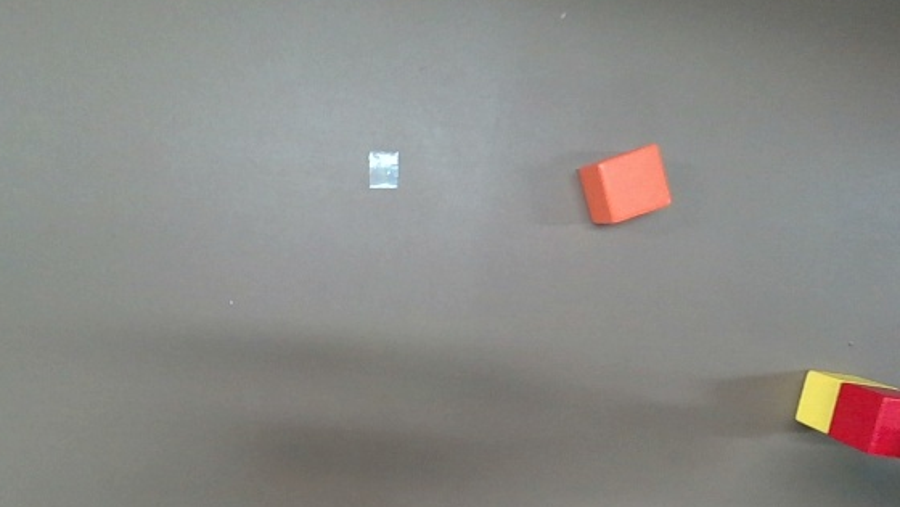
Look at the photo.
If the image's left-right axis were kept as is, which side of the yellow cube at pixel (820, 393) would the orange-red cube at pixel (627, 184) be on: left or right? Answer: left
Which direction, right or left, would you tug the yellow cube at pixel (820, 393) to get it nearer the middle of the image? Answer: left
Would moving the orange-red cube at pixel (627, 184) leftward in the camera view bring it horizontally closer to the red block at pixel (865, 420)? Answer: no
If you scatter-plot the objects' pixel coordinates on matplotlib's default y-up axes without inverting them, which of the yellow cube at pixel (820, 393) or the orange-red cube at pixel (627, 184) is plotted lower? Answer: the orange-red cube
